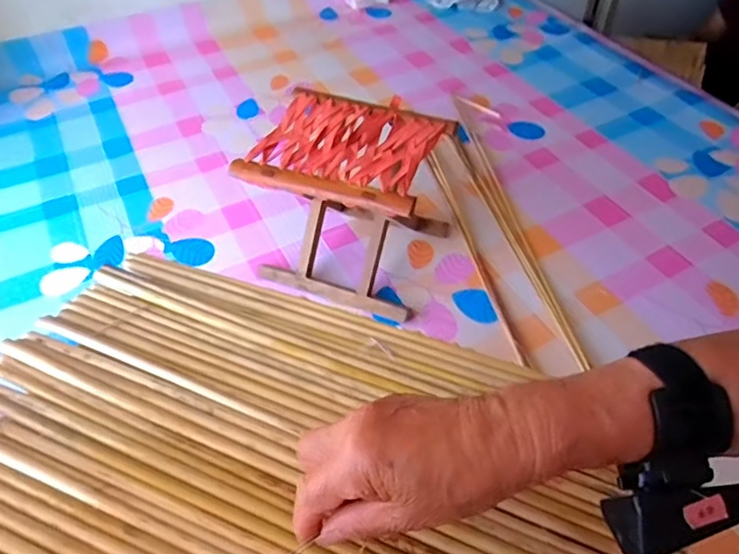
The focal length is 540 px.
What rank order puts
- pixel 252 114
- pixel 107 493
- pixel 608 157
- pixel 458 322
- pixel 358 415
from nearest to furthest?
pixel 358 415
pixel 107 493
pixel 458 322
pixel 608 157
pixel 252 114

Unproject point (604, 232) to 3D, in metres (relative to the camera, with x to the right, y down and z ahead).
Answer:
(0.439, -0.082, 1.012)

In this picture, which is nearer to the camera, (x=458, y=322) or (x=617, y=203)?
(x=458, y=322)

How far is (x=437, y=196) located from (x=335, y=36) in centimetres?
70.7

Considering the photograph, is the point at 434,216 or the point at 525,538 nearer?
the point at 525,538

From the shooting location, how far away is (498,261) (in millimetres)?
972

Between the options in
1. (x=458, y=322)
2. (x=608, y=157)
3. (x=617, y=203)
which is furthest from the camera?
(x=608, y=157)

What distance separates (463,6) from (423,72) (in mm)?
316

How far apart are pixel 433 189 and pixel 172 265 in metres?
0.73

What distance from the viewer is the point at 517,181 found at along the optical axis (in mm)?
1103

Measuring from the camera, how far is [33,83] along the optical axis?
1.35 metres

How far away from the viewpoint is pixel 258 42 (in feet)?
4.79

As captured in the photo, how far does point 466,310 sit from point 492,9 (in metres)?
1.03

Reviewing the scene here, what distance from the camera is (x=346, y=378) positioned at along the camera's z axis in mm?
400

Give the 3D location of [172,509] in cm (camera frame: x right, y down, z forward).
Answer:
(-11.5, 13.5, 31.7)

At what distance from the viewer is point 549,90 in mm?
1350

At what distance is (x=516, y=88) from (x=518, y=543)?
3.871 ft

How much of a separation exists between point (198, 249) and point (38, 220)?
333 mm

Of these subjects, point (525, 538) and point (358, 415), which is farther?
point (525, 538)

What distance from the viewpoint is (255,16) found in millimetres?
1519

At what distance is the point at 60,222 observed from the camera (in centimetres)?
106.4

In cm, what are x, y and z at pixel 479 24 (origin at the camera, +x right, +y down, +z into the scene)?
(29.5, -67.8, 146.0)

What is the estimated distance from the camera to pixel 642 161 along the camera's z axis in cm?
109.8
